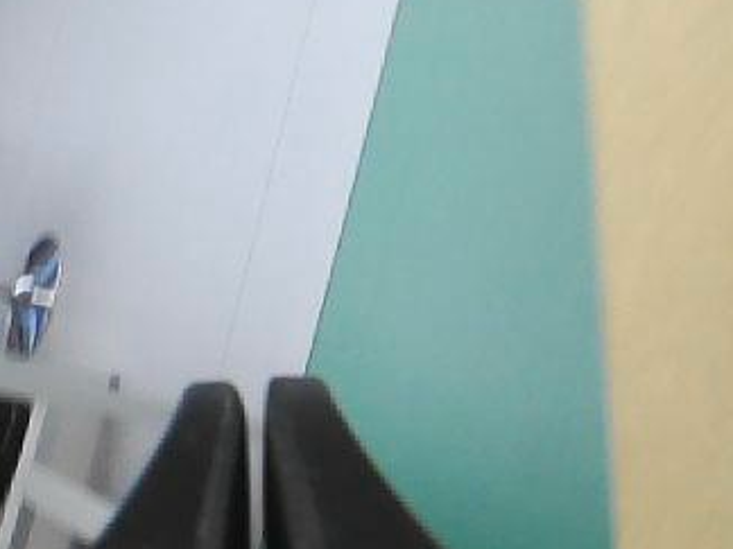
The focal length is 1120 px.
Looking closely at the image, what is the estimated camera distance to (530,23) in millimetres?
559

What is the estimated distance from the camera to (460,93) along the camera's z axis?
0.594 m

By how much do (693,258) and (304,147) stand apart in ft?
5.685

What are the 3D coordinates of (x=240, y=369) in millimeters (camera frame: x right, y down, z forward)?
(-231, 175, 2067)

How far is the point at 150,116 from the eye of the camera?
8.976 feet

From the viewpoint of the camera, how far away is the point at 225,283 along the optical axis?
2.202 m

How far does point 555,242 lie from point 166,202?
2091mm

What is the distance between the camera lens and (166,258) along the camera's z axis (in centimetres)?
245.5

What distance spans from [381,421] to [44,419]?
8.209 feet

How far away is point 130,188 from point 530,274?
231.1 centimetres

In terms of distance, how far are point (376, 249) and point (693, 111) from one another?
10.84 inches

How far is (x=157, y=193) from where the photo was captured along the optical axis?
2.578m

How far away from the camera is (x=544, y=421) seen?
0.497 metres

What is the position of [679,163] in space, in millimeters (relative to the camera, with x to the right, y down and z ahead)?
(100, -36, 372)

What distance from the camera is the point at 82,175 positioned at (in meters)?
3.039

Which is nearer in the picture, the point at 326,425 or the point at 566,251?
the point at 326,425

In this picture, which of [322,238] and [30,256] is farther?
[30,256]

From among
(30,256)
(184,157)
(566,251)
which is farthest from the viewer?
(30,256)

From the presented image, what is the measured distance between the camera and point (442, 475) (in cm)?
54.1

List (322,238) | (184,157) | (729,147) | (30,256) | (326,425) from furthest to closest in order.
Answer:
(30,256), (184,157), (322,238), (729,147), (326,425)

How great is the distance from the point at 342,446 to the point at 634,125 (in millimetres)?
309

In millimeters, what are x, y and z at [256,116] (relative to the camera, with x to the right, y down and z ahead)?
(-223, -325, 2270)
